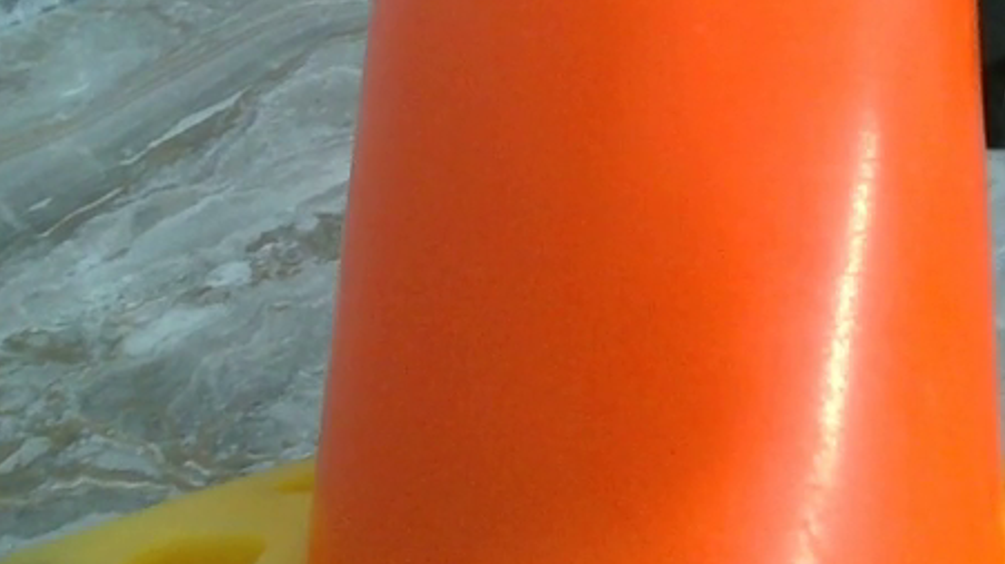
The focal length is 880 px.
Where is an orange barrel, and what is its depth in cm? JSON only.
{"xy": [658, 438], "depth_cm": 5.1}
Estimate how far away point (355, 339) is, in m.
0.061
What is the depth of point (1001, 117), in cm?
28.3
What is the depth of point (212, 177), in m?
0.397
